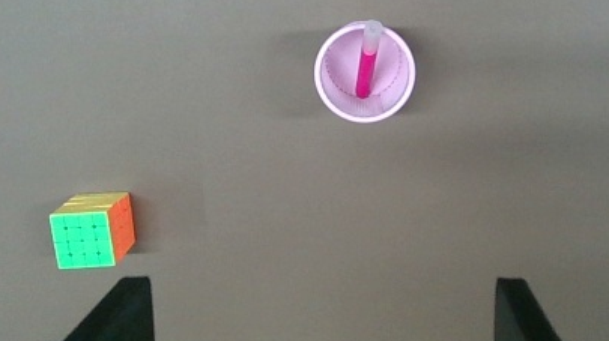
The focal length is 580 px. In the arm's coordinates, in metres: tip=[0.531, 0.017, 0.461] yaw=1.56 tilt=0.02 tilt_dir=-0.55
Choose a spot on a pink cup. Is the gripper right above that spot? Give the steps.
Pink cup: at (351, 110)
Going straight down, the gripper lands at: (354, 118)
Offset right in the image ≈ -0.004 m
Offset up in the image ≈ 0.005 m
Image right, in the arm's axes = (cos(yaw), sin(yaw)) = (cos(1.56), sin(1.56)) = (0.011, 1.000)
Image up, in the arm's axes = (-sin(yaw), cos(yaw)) = (-1.000, 0.011)
Move = offset right × image right + offset up × image up = -0.004 × (0.011, 1.000) + 0.005 × (-1.000, 0.011) = (-0.005, -0.004) m
New position = tip + move = (0.531, 0.017) + (-0.005, -0.004) = (0.526, 0.013) m
Distance to move = √((-0.005)² + (-0.004)²) = 0.006 m
Lined up (within 0.02 m)? 0.006 < 0.02, so yes
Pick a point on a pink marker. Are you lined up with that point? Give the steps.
Pink marker: at (372, 30)
Going straight down, the gripper lands at: (354, 118)
Offset right in the image ≈ 0.017 m
Offset up in the image ≈ 0.079 m
Image right, in the arm's axes = (cos(yaw), sin(yaw)) = (cos(1.56), sin(1.56)) = (0.011, 1.000)
Image up, in the arm's axes = (-sin(yaw), cos(yaw)) = (-1.000, 0.011)
Move = offset right × image right + offset up × image up = 0.017 × (0.011, 1.000) + 0.079 × (-1.000, 0.011) = (-0.079, 0.018) m
New position = tip + move = (0.531, 0.017) + (-0.079, 0.018) = (0.452, 0.035) m
Distance to move = √((-0.079)² + 0.018²) = 0.081 m
Lined up (within 0.02 m)? 0.081 ≥ 0.02, so no
